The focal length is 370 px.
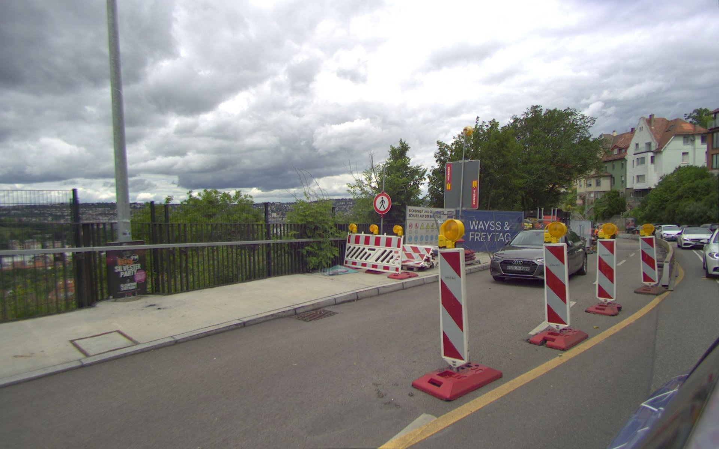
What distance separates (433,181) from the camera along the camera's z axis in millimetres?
24021

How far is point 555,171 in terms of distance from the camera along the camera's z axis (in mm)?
33341

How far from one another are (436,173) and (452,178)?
12.3 m

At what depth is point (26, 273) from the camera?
18.7 feet

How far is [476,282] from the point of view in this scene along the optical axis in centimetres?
989

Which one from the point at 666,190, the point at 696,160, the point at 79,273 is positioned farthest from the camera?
the point at 696,160

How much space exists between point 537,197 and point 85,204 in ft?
123

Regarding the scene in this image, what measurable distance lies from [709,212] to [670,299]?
5802 cm

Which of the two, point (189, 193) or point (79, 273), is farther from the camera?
point (189, 193)

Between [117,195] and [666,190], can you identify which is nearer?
[117,195]

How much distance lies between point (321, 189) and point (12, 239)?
6544 mm

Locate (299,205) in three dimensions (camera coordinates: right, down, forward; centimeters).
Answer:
(-155, -39, 1036)

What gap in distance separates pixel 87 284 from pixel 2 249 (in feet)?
4.32

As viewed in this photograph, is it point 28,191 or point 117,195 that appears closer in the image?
point 28,191

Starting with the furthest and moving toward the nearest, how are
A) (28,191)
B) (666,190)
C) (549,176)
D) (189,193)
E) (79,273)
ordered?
1. (666,190)
2. (549,176)
3. (189,193)
4. (79,273)
5. (28,191)

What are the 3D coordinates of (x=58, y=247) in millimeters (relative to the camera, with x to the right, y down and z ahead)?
(-4737, 425, 5953)

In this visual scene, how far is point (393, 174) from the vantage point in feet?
50.8

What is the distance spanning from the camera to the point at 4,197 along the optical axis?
586 cm

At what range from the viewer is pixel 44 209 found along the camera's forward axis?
6.04 metres

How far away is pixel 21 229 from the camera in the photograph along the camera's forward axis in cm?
572

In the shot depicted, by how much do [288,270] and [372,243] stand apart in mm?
2414

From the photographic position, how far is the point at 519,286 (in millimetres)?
9086

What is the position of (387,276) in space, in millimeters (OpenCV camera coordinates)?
(863, 1415, 9672)
